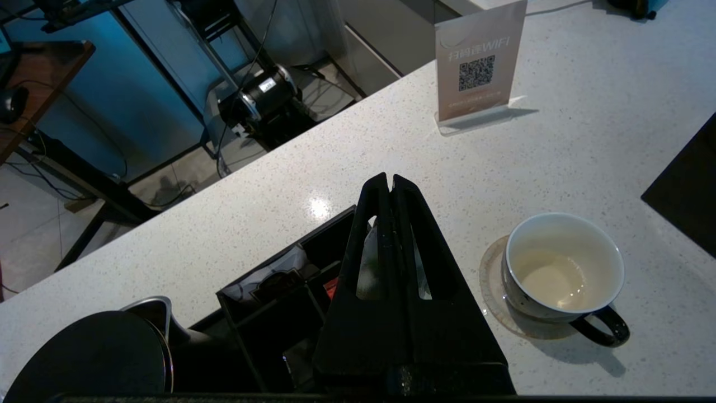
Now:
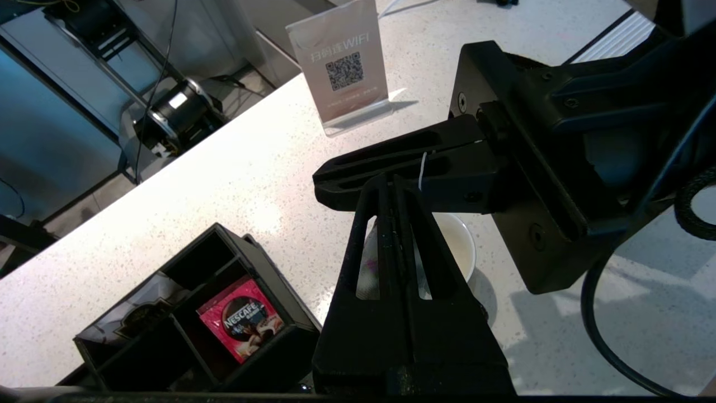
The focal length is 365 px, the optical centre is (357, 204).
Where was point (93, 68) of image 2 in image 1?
[195, 48]
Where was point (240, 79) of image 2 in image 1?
[319, 70]
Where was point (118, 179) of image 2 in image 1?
[195, 153]
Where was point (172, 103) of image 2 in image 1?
[262, 87]
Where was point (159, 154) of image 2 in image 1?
[238, 134]
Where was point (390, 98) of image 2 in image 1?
[509, 104]
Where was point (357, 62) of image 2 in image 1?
[489, 66]
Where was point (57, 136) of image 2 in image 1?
[151, 107]
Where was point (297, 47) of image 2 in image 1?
[440, 45]
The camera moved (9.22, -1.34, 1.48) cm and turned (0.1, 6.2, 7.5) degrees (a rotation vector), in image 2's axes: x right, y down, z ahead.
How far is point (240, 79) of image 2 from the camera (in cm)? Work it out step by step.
Match in image 1: (319, 70)
Lens distortion: small
Corrected for the turn = (319, 70) rotated by (-0.1, -6.2, -7.5) degrees = (261, 77)
Disparity in x = 261 - 240 = 21 px
Pixels from centre = 261 - 357 = -96 px
Depth = (focal length * move right - pixels from centre * move ahead) / disparity = (365 * 9.22 - (-96) * 1.48) / 21 = (3365.3 - (-142.08)) / 21 = 3507.38 / 21 = 167.0 cm
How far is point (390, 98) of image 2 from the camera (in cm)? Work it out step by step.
Match in image 1: (509, 104)
Lens distortion: small
Corrected for the turn = (509, 104) rotated by (-0.1, -6.2, -7.5) degrees = (451, 92)
Disparity in x = 451 - 390 = 61 px
Pixels from centre = 451 - 357 = 94 px
Depth = (focal length * move right - pixels from centre * move ahead) / disparity = (365 * 9.22 - 94 * 1.48) / 61 = (3365.3 - 139.12) / 61 = 3226.18 / 61 = 52.9 cm
